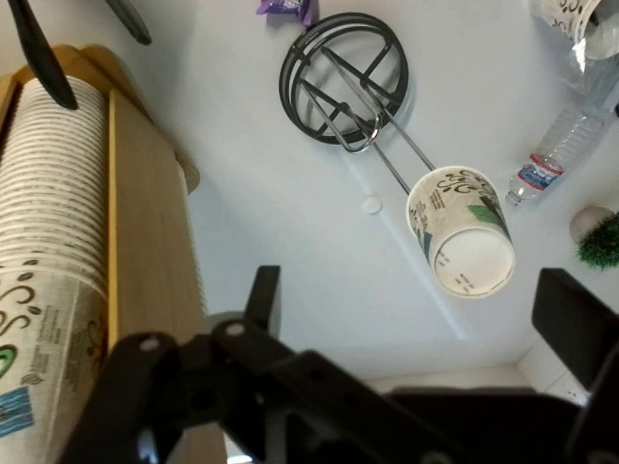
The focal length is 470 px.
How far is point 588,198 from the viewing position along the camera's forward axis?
36.56 inches

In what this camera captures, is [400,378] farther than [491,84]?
Yes

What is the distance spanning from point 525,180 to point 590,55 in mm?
273

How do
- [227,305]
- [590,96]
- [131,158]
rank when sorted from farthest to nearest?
[227,305] → [590,96] → [131,158]

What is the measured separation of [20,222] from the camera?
313mm

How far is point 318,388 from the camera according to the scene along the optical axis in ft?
0.286

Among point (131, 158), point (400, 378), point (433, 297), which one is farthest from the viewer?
point (400, 378)

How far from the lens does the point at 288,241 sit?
0.778m

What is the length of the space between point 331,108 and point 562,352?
0.515m

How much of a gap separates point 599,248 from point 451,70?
52.2 centimetres

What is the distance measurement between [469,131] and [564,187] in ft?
0.964

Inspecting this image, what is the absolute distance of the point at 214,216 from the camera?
2.301 feet

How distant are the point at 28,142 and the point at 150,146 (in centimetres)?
13.8

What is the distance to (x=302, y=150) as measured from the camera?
664mm

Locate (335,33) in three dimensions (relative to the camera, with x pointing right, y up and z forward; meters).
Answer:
(0.030, 0.228, 0.541)

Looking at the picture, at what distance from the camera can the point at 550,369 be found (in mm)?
1274

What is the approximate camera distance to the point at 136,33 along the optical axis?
299 mm

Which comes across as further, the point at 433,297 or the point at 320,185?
the point at 433,297

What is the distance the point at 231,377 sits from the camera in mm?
113

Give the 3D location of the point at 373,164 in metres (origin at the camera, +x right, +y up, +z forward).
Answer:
(0.097, 0.103, 0.716)

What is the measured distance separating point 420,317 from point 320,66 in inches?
25.89

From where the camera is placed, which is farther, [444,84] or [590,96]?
[444,84]

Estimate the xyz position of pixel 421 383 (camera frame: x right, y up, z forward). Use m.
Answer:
(0.298, -0.405, 1.253)
